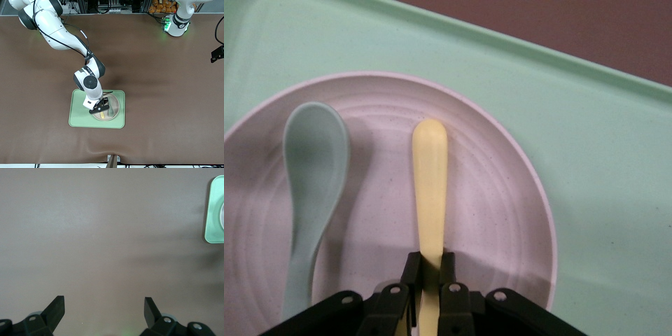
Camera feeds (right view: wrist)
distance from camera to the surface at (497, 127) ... 0.141 m
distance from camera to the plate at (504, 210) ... 0.163 m
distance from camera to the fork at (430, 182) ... 0.149 m
